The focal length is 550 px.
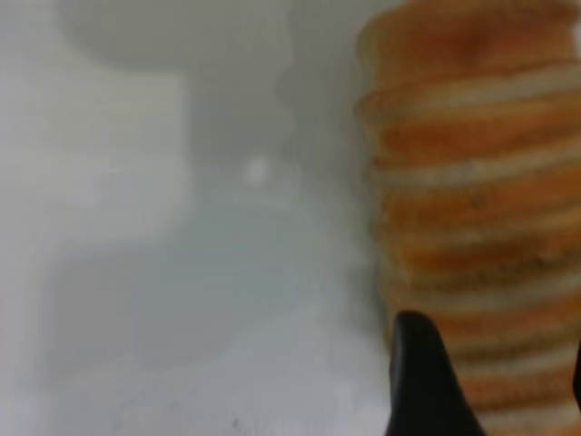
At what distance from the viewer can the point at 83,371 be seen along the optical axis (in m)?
0.126

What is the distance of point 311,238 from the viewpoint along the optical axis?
0.434 feet

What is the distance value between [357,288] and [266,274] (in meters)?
0.023

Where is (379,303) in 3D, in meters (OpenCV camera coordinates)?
(0.021, 0.020, 0.138)

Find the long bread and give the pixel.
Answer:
(472, 219)

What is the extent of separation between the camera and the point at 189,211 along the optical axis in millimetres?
126

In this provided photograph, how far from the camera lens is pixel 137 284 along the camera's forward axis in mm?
126

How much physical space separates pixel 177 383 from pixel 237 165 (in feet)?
0.174

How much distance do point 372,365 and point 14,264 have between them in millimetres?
86

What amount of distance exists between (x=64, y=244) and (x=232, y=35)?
0.058 meters

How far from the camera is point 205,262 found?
0.421 feet

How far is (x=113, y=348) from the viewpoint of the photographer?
12.7cm

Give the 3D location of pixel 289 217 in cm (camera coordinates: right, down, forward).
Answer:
(-0.2, -0.2, 13.0)

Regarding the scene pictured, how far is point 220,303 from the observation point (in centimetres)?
13.0

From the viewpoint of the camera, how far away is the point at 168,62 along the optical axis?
0.121 meters
